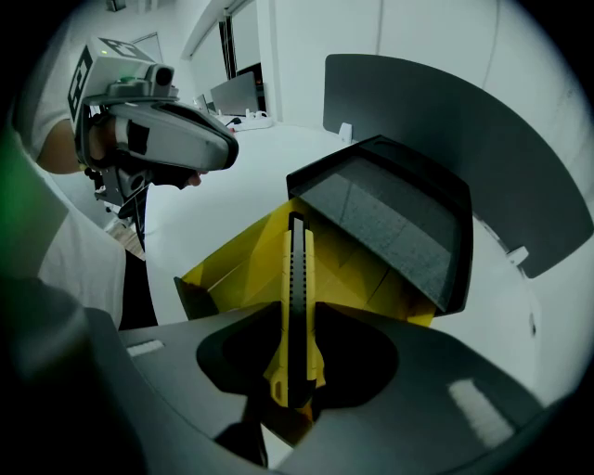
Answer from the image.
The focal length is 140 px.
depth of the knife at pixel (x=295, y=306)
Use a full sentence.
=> The knife at pixel (x=295, y=306) lies at roughly 10.3 cm from the camera.
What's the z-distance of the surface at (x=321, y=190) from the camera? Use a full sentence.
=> The surface at (x=321, y=190) appears at a camera distance of 15.8 cm.
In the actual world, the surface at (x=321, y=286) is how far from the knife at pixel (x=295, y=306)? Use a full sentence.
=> Taking depth into account, the surface at (x=321, y=286) and the knife at pixel (x=295, y=306) are 5.7 cm apart.
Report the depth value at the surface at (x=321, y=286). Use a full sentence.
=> Measured from the camera, the surface at (x=321, y=286) is 15.2 cm away.
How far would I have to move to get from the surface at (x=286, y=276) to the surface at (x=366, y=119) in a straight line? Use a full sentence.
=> The surface at (x=366, y=119) lies at a distance from the surface at (x=286, y=276) of about 43.4 cm.
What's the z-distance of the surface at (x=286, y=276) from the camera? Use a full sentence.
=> The range from the camera to the surface at (x=286, y=276) is 11.0 cm.
